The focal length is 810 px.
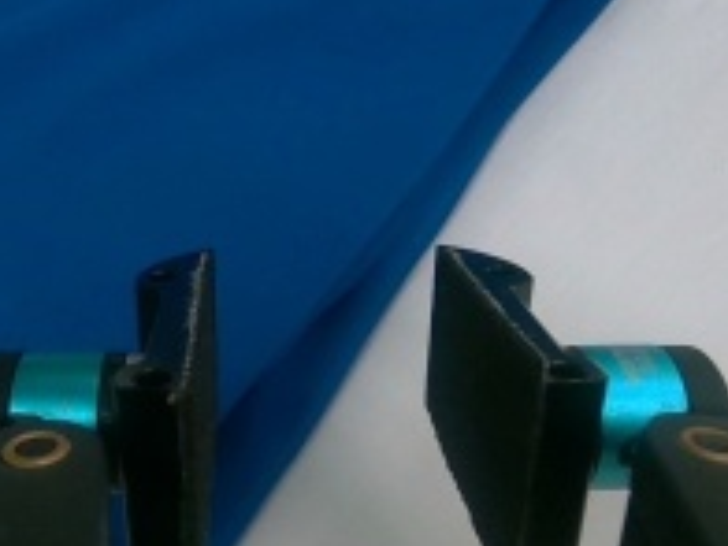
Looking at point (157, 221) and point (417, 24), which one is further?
point (417, 24)

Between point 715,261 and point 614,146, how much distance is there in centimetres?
3.2

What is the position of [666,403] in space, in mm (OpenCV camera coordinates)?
(30, 13, 86)

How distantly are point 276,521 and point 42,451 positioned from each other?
0.258 ft

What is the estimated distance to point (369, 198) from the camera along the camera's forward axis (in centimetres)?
17.1

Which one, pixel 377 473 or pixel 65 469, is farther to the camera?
pixel 377 473

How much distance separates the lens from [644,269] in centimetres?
16.7

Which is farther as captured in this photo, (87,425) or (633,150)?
(633,150)

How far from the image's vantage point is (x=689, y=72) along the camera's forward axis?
0.191 m

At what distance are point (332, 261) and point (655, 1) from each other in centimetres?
10.1

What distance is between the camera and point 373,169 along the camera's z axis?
174 mm

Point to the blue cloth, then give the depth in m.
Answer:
(105, 117), 0.178 m

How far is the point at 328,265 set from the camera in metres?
0.166

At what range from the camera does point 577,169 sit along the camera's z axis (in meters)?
0.180

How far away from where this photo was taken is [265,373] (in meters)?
0.157

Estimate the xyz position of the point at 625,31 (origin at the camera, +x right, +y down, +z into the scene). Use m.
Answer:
(0.058, -0.054, 0.198)

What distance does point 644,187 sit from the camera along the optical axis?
0.177 metres
